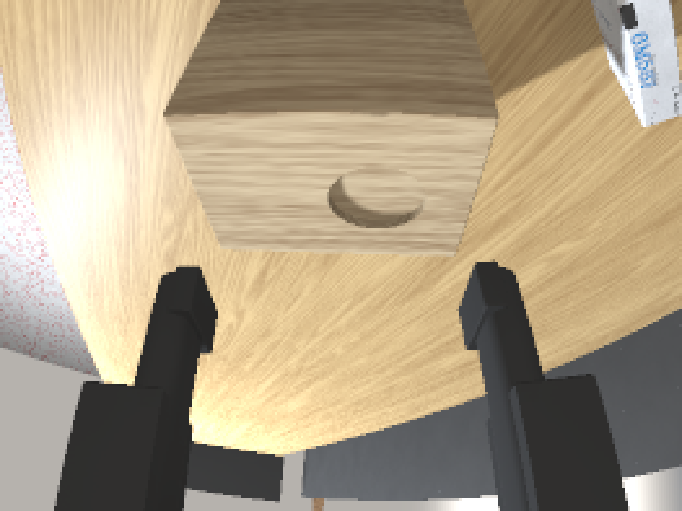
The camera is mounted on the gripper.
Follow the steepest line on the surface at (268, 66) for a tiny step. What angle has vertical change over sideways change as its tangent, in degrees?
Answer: approximately 90 degrees
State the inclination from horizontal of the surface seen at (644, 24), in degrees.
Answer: approximately 0 degrees
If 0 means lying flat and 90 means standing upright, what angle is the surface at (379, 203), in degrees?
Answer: approximately 0 degrees
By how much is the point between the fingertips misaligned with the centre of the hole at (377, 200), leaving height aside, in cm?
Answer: approximately 1.1cm
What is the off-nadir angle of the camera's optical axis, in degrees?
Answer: approximately 59 degrees
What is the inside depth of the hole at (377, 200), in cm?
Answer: approximately 0.4cm
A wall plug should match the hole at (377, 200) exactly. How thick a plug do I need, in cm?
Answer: approximately 3.3cm
